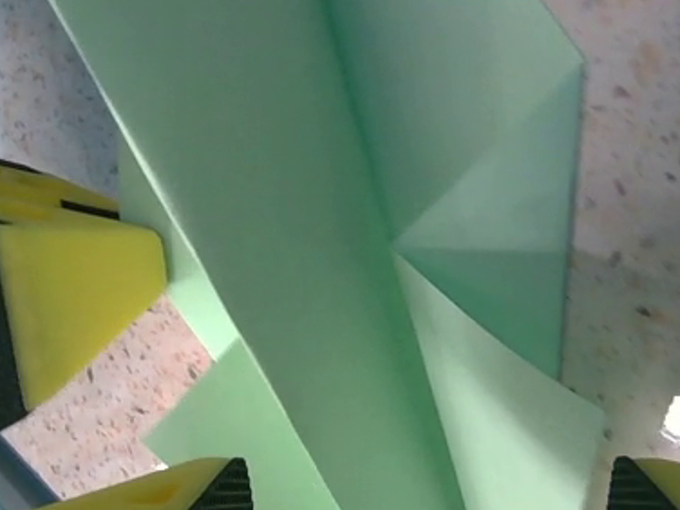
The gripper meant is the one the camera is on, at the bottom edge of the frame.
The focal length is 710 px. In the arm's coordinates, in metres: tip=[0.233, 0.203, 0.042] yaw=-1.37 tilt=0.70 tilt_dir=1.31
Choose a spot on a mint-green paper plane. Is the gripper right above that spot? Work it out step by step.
Mint-green paper plane: at (339, 85)
Spot straight below the gripper: (555, 402)
Offset right in the picture ≈ -0.043 m
Offset up in the picture ≈ 0.055 m
Picture right, in the arm's axes = (cos(yaw), sin(yaw)) = (cos(-1.37), sin(-1.37)) = (0.199, -0.980)
Picture up, in the arm's axes = (-sin(yaw), cos(yaw)) = (0.980, 0.199)
Move = offset right × picture right + offset up × picture up = -0.043 × (0.199, -0.980) + 0.055 × (0.980, 0.199) = (0.045, 0.053) m
Goal = tip + move = (0.233, 0.203) + (0.045, 0.053) = (0.278, 0.256) m
Distance to move = √(0.045² + 0.053²) = 0.070 m
Lined up (within 0.02 m)? 0.070 ≥ 0.02, so no
